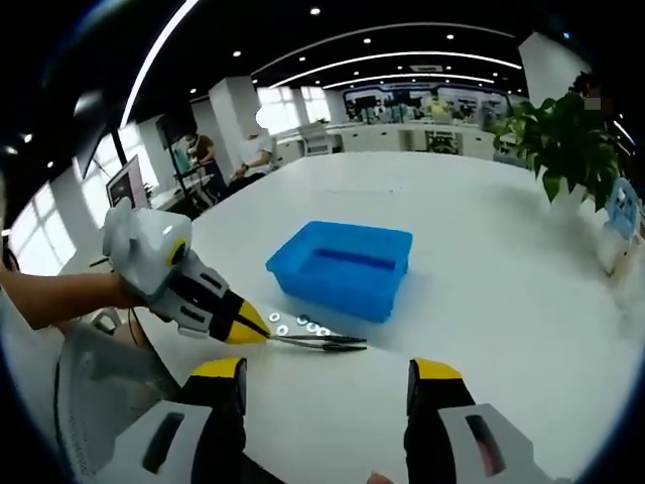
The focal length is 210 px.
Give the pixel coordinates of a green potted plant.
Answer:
(564, 141)

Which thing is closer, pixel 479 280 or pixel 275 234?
pixel 479 280

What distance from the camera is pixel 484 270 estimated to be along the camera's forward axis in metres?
0.252

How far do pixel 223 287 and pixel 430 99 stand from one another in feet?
17.624

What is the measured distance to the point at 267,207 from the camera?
1.973 feet

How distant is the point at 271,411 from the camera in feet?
0.546

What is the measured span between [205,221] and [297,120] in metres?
5.780

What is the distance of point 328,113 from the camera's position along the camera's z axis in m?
5.574

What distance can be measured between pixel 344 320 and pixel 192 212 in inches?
89.64

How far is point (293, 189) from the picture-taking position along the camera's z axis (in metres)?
0.688

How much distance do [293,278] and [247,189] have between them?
0.736 m

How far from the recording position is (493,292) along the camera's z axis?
218 millimetres

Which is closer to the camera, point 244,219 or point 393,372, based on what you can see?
point 393,372

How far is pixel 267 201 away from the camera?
651 mm

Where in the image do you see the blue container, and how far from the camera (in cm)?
(344, 263), 32.0 cm

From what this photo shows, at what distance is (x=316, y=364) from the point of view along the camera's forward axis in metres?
0.206

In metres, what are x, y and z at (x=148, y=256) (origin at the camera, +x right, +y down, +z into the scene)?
(-0.136, 0.000, 0.123)

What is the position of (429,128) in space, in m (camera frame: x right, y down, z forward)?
(1.293, -1.587, 2.067)

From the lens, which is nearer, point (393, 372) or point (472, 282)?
point (393, 372)
